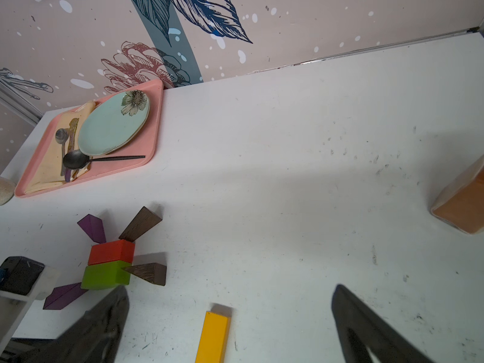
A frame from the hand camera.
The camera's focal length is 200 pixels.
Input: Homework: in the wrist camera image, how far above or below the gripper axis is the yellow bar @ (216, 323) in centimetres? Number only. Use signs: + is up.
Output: -16.5
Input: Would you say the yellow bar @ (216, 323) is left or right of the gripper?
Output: left
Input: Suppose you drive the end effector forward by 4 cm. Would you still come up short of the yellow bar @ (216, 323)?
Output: Yes.
